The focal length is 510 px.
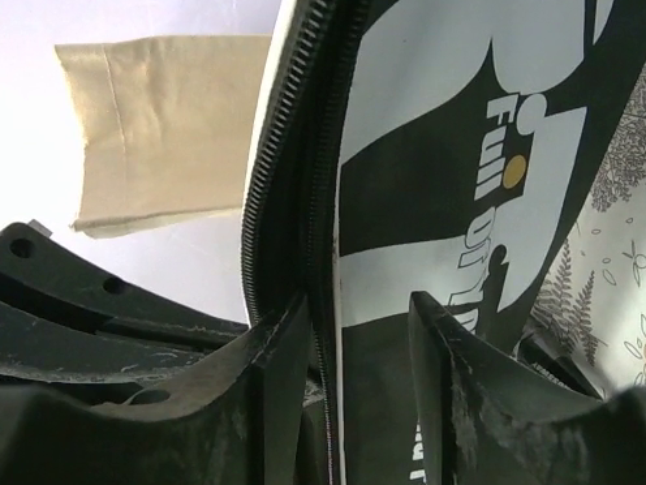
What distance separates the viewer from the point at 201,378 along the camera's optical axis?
8.6 centimetres

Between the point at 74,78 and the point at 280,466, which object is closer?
the point at 280,466

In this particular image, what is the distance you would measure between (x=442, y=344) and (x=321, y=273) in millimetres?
47

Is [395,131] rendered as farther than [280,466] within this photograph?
Yes

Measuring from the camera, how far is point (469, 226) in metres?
0.171

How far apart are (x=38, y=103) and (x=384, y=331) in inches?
24.11

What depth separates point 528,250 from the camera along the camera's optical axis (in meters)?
0.208

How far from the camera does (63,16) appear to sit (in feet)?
1.985

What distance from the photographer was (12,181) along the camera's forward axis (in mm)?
645

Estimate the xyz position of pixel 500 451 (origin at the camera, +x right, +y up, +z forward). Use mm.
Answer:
(19, -22, 53)

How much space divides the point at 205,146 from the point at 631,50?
0.263m

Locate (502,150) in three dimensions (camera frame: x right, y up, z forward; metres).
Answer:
(0.059, 0.030, 0.164)

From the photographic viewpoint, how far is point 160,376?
167 millimetres

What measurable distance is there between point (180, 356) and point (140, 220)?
0.550ft

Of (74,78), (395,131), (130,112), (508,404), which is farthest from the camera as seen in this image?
(130,112)

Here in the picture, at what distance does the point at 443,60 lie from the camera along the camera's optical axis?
0.422 ft

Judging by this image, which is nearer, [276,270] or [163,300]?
[276,270]

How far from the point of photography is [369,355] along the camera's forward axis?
17.1cm

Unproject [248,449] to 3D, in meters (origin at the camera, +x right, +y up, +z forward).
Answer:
(-0.011, -0.031, 0.077)

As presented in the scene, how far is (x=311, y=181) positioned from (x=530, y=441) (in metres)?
0.088

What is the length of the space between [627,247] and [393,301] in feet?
0.442

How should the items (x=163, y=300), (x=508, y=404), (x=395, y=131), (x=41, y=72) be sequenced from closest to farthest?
(x=508, y=404) → (x=395, y=131) → (x=163, y=300) → (x=41, y=72)

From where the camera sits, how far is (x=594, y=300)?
24.9cm
